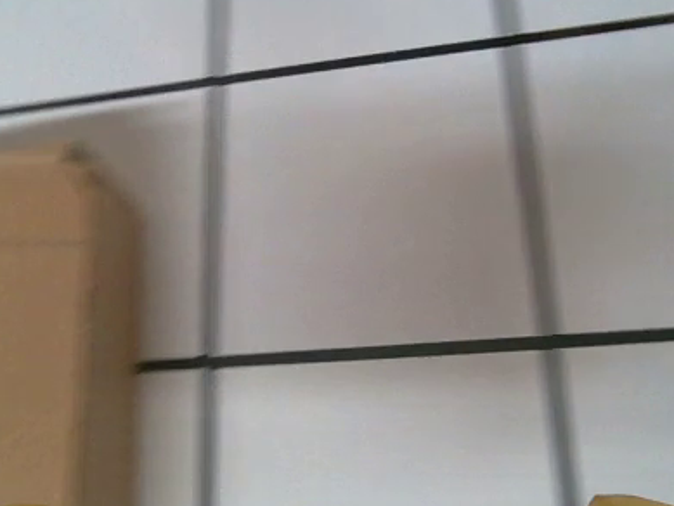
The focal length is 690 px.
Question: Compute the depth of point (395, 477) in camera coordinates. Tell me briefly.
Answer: Roughly 187 mm from the viewpoint.

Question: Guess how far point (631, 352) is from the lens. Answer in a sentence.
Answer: The depth is 189 mm.

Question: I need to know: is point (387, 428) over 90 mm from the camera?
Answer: Yes

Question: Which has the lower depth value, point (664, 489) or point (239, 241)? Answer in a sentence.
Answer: Point (664, 489) is the nearer one.

